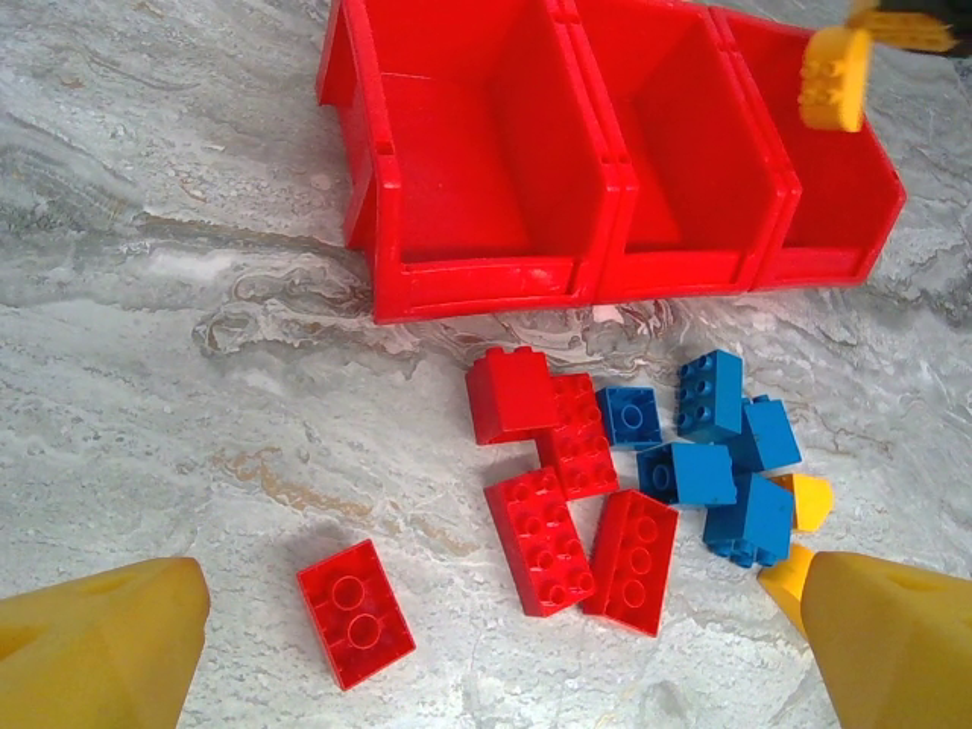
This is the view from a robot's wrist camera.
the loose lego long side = 6.2 cm
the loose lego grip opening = 3.5 cm
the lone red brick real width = 3.2 cm
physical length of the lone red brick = 4.7 cm
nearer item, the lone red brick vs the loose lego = The lone red brick
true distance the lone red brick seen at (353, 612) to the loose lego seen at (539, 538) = 9.0 cm
